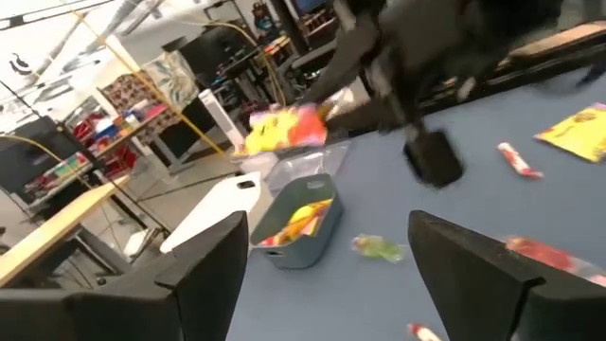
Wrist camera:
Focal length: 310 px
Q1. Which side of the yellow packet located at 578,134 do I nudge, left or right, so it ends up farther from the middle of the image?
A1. left

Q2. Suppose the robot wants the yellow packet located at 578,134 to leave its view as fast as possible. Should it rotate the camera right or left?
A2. left

